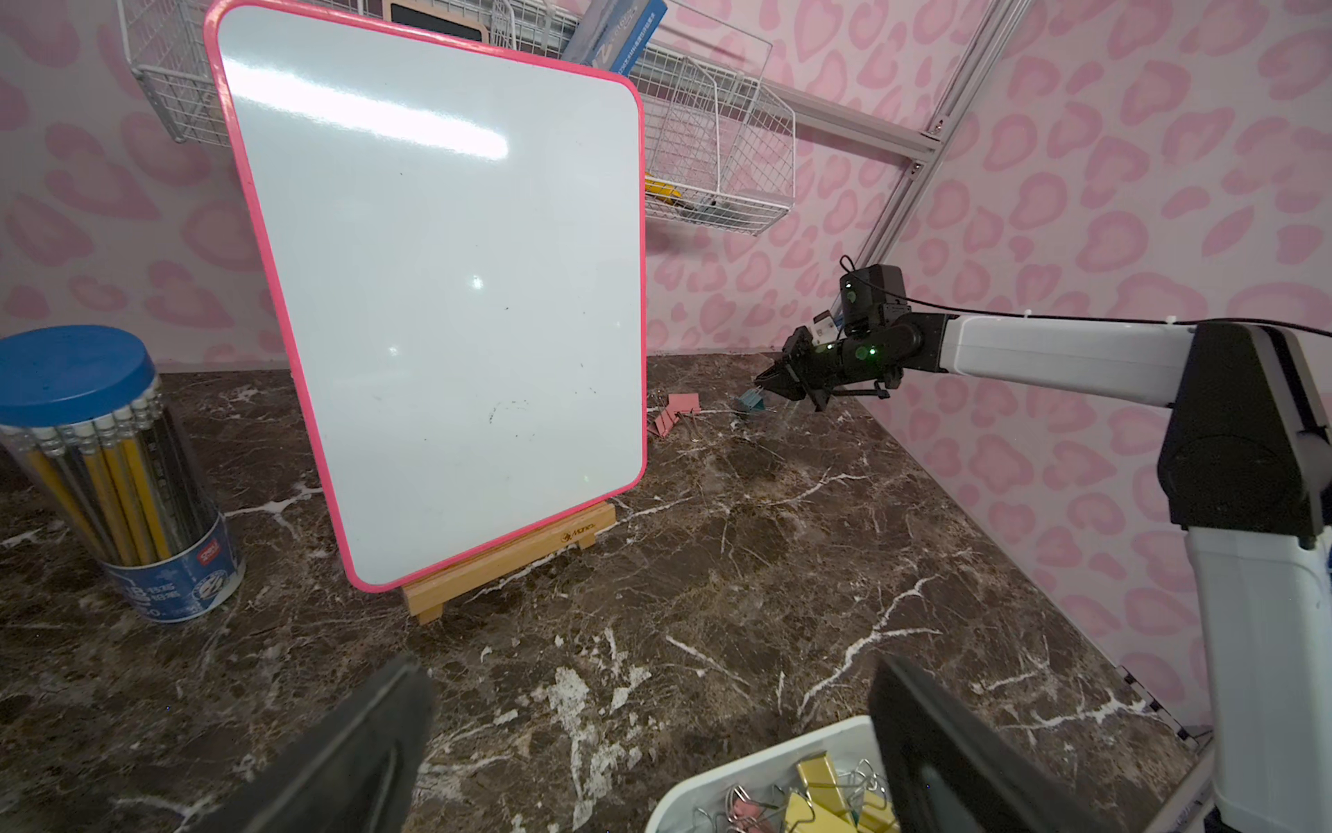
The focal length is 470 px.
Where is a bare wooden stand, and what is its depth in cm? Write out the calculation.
Location: (497, 562)
Edge pixels: (408, 608), (614, 517)
Apparent size = √((614 - 408)² + (608 - 517)²) = 225 px
Real size ≈ 18.3 cm
Distance from the camera = focal length · real size / apparent size = 470 · 18.3 / 225 = 38.2 cm
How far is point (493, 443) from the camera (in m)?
0.380
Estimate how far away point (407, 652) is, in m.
0.375
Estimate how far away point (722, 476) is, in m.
0.612
